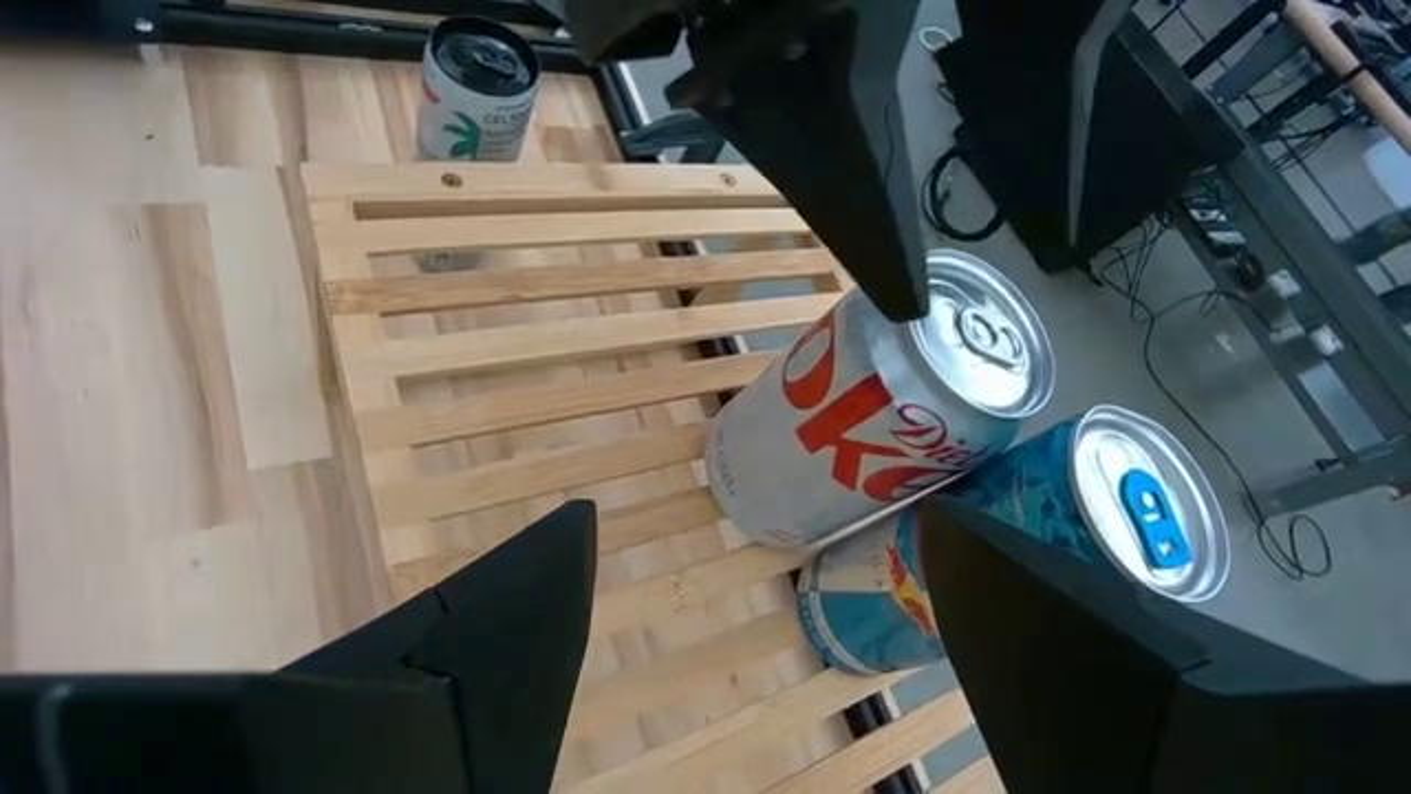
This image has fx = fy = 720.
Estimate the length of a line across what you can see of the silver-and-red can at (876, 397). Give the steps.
Physical span ≈ 12.8 cm
Opposite edges: (710, 480), (1038, 317)
Span in pixels = √((1038 − 710)² + (480 − 317)²) = 366 px
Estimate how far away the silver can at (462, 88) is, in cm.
35.0
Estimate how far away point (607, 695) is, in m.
0.24
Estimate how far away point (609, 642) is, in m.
0.25
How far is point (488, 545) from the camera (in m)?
0.24
